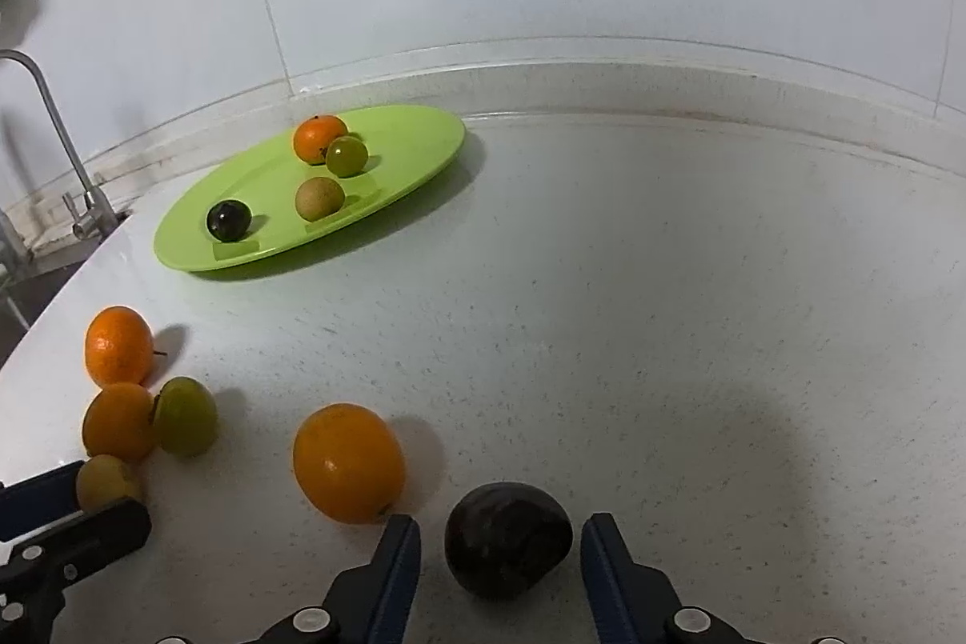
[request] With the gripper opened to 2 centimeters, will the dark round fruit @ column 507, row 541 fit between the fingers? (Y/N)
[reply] N.
